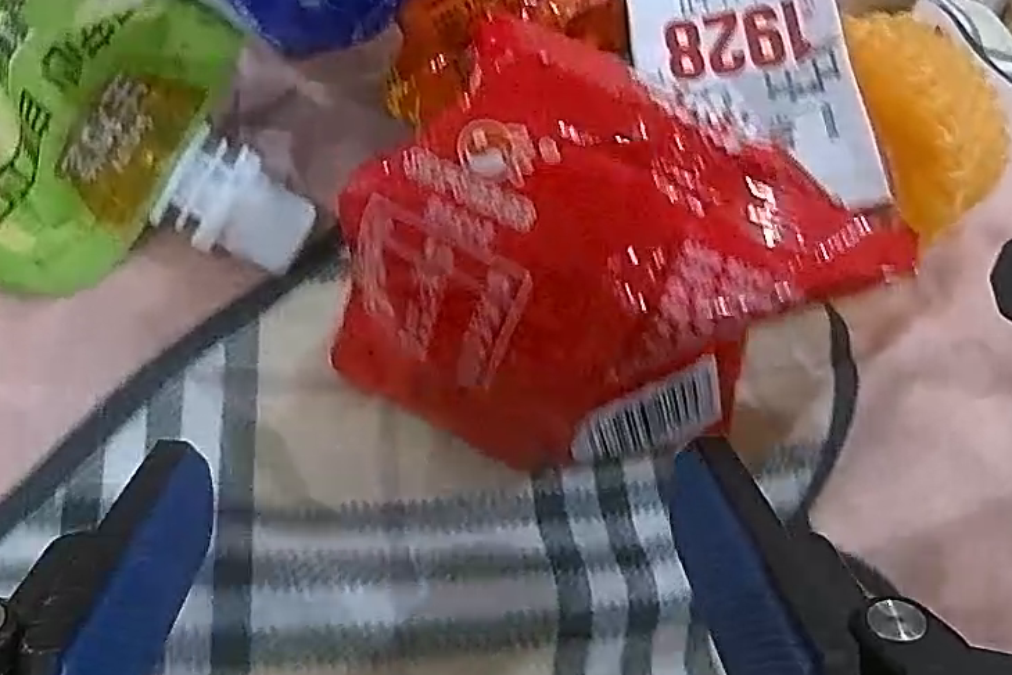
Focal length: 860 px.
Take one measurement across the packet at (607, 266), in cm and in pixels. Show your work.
Actual size ≈ 6.4 cm
Edge pixels: (501, 459), (692, 115)
Size in the image = √((692 − 501)² + (459 − 115)²) = 393 px
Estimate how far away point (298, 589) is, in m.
0.12
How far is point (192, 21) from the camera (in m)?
0.15
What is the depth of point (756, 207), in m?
0.12
